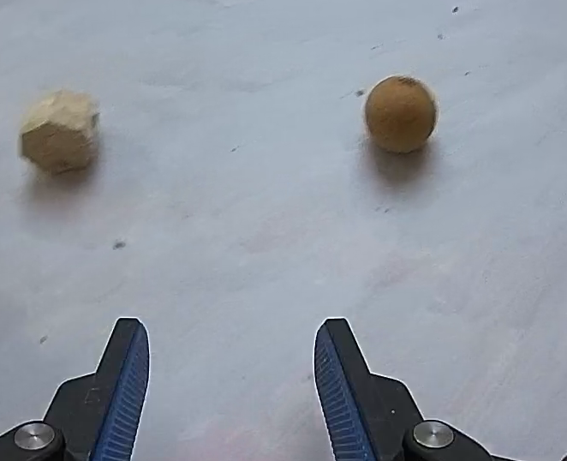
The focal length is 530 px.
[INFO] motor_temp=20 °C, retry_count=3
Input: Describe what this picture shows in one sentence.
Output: A gripper with two dark fingers points at a pale surface holding a rough beige chunk on the left and a smooth brown ball-shaped item on the right.
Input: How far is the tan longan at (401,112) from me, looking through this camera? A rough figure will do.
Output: 16 cm
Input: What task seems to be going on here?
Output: The gripper seems to be getting ready to pick up a small item from the surface.
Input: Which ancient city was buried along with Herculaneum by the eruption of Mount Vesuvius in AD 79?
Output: Pompeii was buried along with Herculaneum by that eruption.
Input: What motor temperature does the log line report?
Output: 20 °C
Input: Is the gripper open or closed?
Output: It is open
